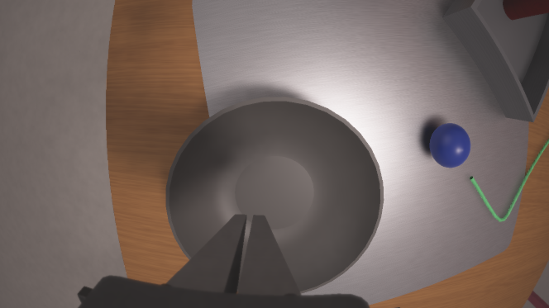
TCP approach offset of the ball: 42 millimeters
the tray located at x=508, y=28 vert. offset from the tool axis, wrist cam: up 184 millimeters
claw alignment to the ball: right 170 millimeters / up 38 millimeters
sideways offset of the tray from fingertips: right 310 millimeters
